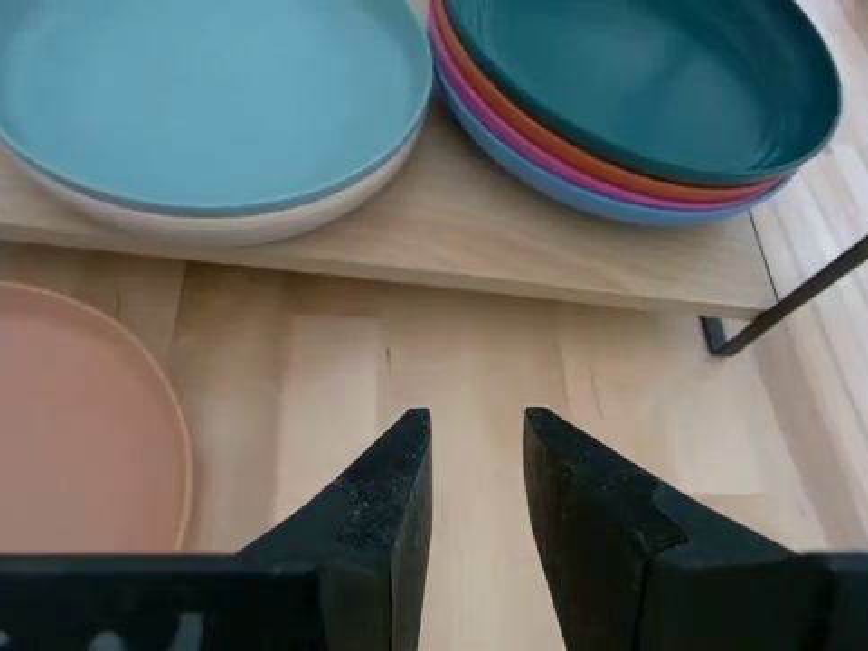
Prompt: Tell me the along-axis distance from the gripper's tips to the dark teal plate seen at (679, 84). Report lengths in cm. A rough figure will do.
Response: About 24 cm.

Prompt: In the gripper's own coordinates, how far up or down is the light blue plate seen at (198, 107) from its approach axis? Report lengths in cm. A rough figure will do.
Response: Up 6 cm.

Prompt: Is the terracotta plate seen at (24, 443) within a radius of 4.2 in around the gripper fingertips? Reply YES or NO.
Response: NO.

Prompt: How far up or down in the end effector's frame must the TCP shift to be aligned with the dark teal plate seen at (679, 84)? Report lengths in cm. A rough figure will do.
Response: Up 7 cm.

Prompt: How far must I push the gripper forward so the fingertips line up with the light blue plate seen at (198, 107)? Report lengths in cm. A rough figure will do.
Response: About 19 cm.

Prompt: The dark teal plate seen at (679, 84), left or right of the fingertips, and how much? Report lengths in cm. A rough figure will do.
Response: Right 12 cm.

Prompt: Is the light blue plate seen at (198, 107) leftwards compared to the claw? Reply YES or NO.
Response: YES.

